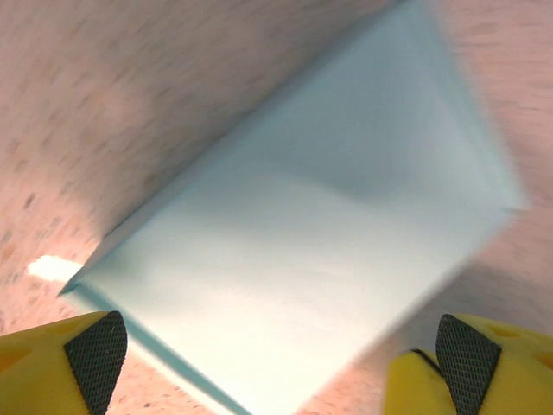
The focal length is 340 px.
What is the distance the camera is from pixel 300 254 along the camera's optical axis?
12.6 centimetres

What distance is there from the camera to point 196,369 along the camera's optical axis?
0.13 metres

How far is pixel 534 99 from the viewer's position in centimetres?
18.1

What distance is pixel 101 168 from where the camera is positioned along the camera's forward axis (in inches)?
5.48

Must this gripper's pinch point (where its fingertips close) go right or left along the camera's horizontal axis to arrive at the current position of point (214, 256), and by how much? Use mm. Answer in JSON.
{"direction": "left", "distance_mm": 23}

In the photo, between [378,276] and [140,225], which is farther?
[378,276]

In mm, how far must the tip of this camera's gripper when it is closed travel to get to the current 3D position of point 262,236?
38

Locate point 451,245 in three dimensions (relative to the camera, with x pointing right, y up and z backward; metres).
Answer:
(0.074, -0.016, -0.142)

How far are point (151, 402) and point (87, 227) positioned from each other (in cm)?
9.8

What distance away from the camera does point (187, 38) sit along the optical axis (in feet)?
0.44

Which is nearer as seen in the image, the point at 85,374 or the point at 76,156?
the point at 85,374

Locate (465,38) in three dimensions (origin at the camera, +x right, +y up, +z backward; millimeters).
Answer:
(92, 82, -163)

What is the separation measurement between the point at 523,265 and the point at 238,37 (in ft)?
0.70

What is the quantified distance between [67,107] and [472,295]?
0.24 m

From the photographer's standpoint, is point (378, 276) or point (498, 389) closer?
point (498, 389)

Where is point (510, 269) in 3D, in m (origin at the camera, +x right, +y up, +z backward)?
(0.146, -0.039, -0.208)

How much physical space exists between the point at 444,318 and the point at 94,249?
138mm

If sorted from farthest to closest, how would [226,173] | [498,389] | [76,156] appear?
[76,156] > [226,173] > [498,389]

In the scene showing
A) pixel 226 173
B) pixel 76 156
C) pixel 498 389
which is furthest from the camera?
pixel 76 156

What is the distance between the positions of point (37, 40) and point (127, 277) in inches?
3.70

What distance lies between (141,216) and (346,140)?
0.270 ft

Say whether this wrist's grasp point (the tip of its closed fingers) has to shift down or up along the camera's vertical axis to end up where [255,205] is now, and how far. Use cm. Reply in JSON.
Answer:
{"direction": "up", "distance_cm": 3.5}

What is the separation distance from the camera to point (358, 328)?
0.14 m

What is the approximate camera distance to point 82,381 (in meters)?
0.07

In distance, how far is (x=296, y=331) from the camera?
13.3 cm

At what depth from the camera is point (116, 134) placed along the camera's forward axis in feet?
0.45

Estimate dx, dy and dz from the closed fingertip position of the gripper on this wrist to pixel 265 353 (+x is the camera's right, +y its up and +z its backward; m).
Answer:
(-0.006, -0.023, -0.039)
